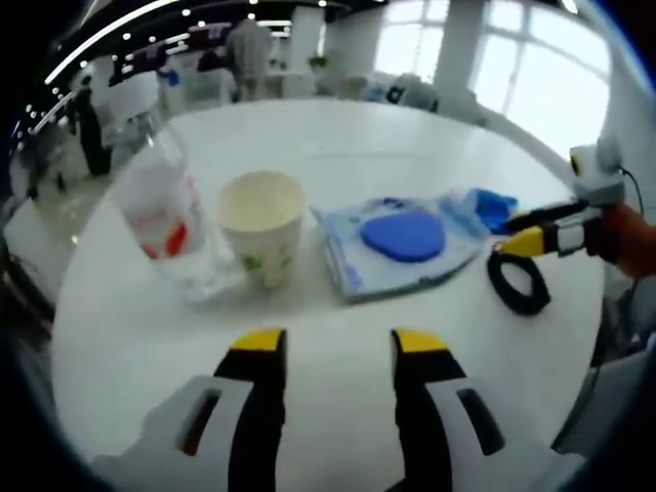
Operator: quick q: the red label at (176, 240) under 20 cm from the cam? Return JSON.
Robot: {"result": true}
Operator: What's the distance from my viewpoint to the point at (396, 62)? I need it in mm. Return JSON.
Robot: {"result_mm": 2739}
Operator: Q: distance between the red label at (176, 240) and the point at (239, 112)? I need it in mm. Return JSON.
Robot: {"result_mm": 667}
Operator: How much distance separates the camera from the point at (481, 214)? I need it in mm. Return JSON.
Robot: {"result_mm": 273}
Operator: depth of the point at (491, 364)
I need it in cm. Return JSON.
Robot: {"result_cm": 13.8}
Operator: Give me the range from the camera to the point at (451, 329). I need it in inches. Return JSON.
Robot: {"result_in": 6.5}
